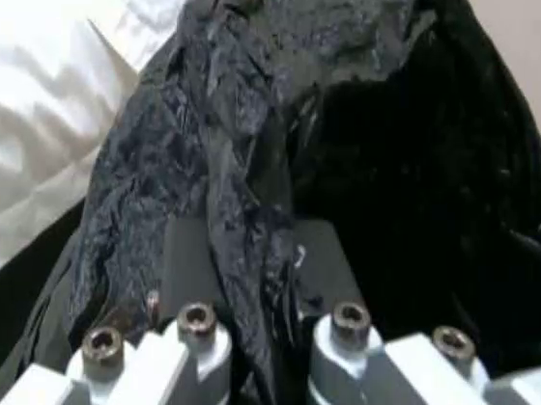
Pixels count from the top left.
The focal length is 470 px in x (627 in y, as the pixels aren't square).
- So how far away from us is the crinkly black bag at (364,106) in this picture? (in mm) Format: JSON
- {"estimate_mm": 153}
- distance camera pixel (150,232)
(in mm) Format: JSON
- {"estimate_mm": 125}
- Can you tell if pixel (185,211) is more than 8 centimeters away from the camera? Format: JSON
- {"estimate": true}
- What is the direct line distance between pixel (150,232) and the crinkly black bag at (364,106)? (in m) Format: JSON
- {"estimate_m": 0.073}
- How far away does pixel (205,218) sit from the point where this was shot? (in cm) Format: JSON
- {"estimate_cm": 12.1}
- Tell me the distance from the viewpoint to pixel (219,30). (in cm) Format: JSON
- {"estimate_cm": 14.2}
